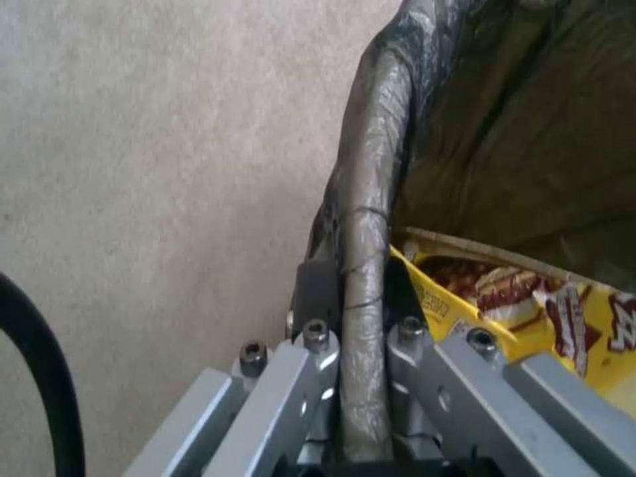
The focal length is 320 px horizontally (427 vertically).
**Question:** From where the camera is, is the surface at (551, 401) the more distant one compared to the surface at (113, 120)?
**Answer:** nope

**Question:** Not the pixel distance, the real one: how far is the surface at (42, 83) from the surface at (113, 120)? (in centimeters)
**Answer:** 7.0

**Question:** Is the surface at (93, 122) out past 15 cm from the camera?
**Answer:** yep

**Question:** How far is the surface at (204, 185) from where the picture was taken? (in centimeters)
**Answer:** 34.0

**Question:** I need to know: is the surface at (554, 446) over 3.4 cm from the camera?
**Answer:** yep

**Question:** What's the depth of the surface at (241, 160) in this frame? (in centimeters)
**Answer:** 35.1

